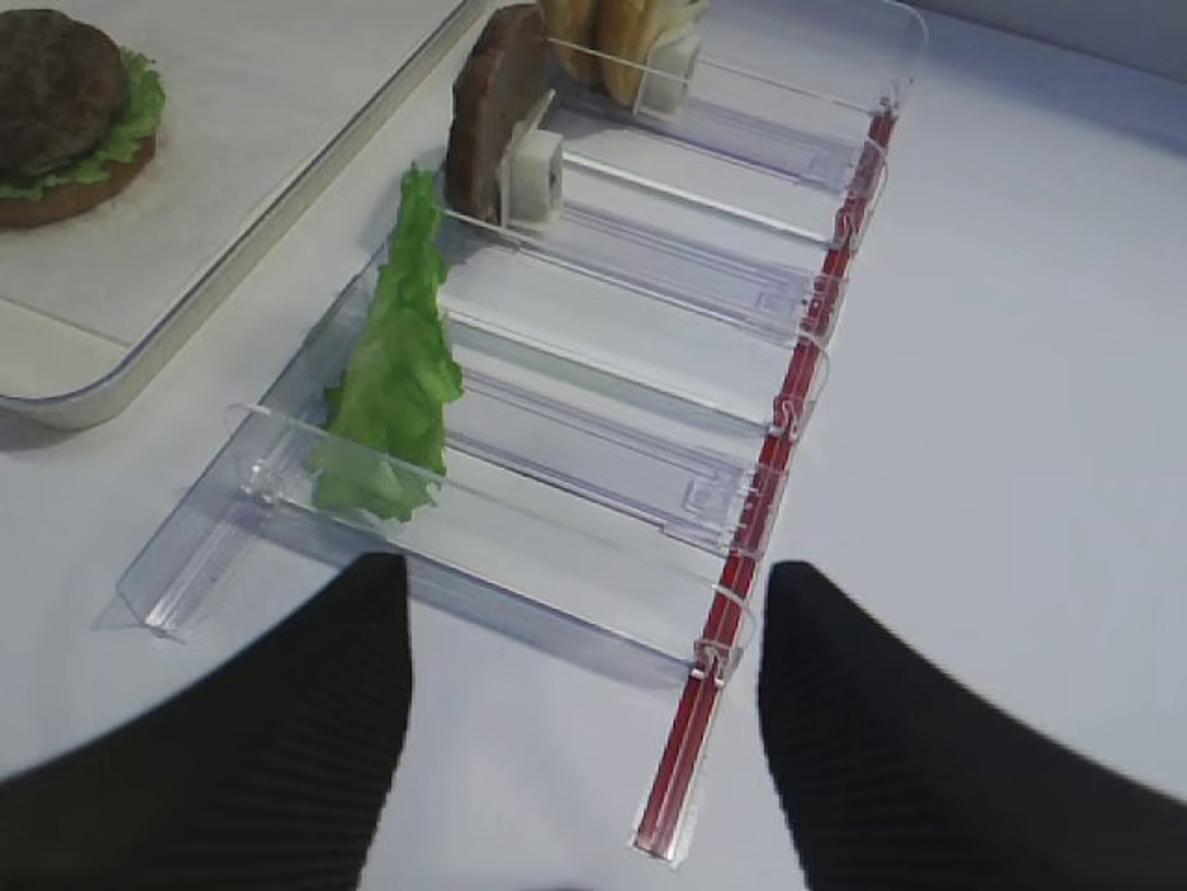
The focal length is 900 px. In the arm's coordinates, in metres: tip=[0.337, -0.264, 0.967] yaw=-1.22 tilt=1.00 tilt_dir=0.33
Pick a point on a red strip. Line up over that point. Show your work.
Red strip: at (657, 836)
Spot straight below the gripper: (577, 850)
Gap right in the picture ~ 0.024 m
Gap up in the picture ~ 0.004 m
Picture right, in the arm's axes = (cos(yaw), sin(yaw)) = (cos(-1.22), sin(-1.22)) = (0.344, -0.939)
Picture up, in the arm's axes = (-sin(yaw), cos(yaw)) = (0.939, 0.344)
Move = gap right * picture right + gap up * picture up = 0.024 * (0.344, -0.939) + 0.004 * (0.939, 0.344) = (0.012, -0.021) m
Target = tip + move = (0.337, -0.264) + (0.012, -0.021) = (0.349, -0.285) m
Distance to move = sqrt(0.012**2 + (-0.021)**2) = 0.024 m
Lined up already (within 0.02 m)? 0.024 >= 0.02, so no
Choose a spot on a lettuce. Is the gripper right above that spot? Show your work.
Lettuce: at (401, 379)
Spot straight below the gripper: (577, 850)
Gap right in the picture ~ -0.055 m
Gap up in the picture ~ 0.117 m
Picture right, in the arm's axes = (cos(yaw), sin(yaw)) = (cos(-1.22), sin(-1.22)) = (0.344, -0.939)
Picture up, in the arm's axes = (-sin(yaw), cos(yaw)) = (0.939, 0.344)
Move = gap right * picture right + gap up * picture up = -0.055 * (0.344, -0.939) + 0.117 * (0.939, 0.344) = (0.091, 0.092) m
Target = tip + move = (0.337, -0.264) + (0.091, 0.092) = (0.428, -0.172) m
Distance to move = sqrt(0.091**2 + 0.092**2) = 0.129 m
Lined up (within 0.02 m)? 0.129 >= 0.02, so no
